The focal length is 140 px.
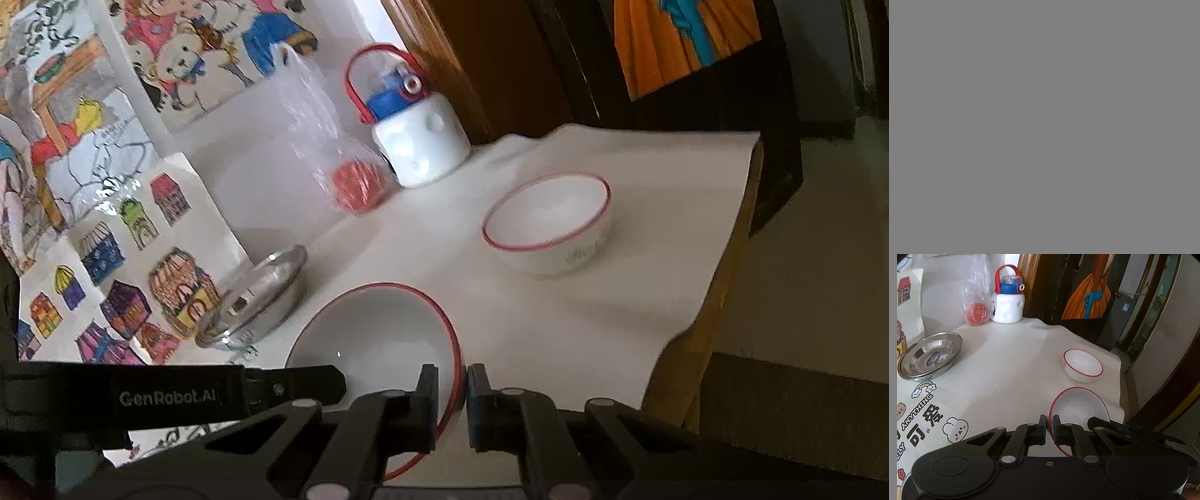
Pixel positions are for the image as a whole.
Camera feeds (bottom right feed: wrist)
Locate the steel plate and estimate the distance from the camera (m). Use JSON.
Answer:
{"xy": [930, 357], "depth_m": 0.230}

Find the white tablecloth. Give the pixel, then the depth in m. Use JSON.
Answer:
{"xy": [1010, 367], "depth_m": 0.278}

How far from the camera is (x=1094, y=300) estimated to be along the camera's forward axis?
886 millimetres

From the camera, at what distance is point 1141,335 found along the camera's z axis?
71.16 inches

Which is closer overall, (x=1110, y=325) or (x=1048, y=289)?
(x=1048, y=289)

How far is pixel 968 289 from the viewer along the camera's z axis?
263 millimetres

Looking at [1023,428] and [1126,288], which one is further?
[1126,288]

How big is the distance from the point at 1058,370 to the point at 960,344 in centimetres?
22.0

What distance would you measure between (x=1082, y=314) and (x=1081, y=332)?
0.602ft

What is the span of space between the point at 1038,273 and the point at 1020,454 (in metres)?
0.56

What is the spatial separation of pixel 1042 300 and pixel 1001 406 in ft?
1.79

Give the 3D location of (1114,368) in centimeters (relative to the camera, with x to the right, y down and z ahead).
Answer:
(18.5, -4.5, 37.2)

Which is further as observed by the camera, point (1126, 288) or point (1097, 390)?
point (1126, 288)

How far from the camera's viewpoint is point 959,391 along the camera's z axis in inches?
8.25

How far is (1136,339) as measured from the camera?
190.5 centimetres

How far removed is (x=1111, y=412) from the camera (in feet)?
0.80

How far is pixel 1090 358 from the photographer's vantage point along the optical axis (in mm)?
313

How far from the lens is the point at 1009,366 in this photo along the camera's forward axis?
28.0 centimetres

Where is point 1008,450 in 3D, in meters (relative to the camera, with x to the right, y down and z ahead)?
(-0.021, 0.034, 0.066)
